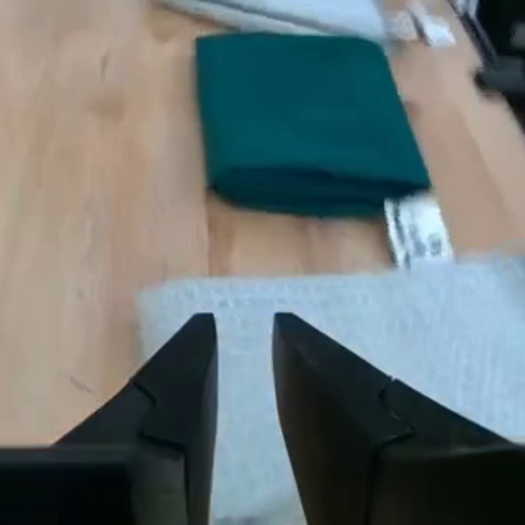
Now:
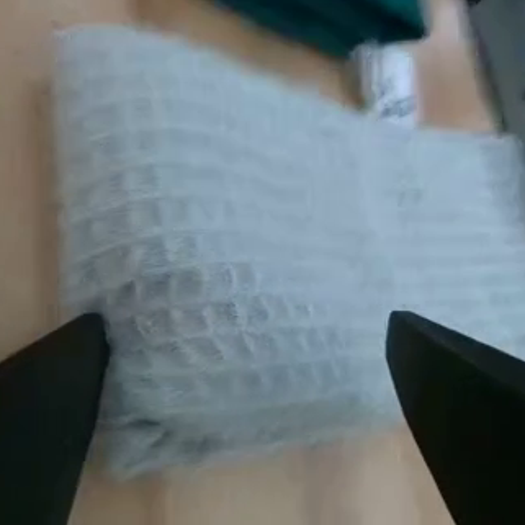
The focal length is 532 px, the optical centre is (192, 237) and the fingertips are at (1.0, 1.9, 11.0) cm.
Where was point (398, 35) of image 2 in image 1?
[409, 188]
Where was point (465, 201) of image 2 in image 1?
[475, 313]
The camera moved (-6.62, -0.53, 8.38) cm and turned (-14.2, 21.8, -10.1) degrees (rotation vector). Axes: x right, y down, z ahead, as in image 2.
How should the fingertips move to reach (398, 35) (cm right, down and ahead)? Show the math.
In image 1: (409, 188)
Lens distortion: small
Without the rotation = (409, 188) rotated by (14.2, -21.8, 10.1) degrees = (217, 79)
Parallax in x = 217 - 398 = -181 px
Pixels from centre = 217 - 192 = 25 px
Depth = (focal length * move right - pixels from centre * move ahead) / parallax = (532 * (-6.62) - 25 * 8.38) / (-181) = (-3521.84 - 209.5) / (-181) = -3731.34 / (-181) = 20.6 cm
Right of the camera = (x - centre x) * depth / focal length = (398 - 192) * 20.6 / 532 = 8.0 cm
Down from the camera = (y - centre y) * depth / focal length = (35 - 237) * 20.6 / 532 = -7.8 cm
Offset = (right, down, depth) - fingertips = (8.0, -7.8, 20.6) - (1.0, 1.9, 11.0) = (7.0, -9.7, 9.6) cm
Would closing now pinch that exact spot? no
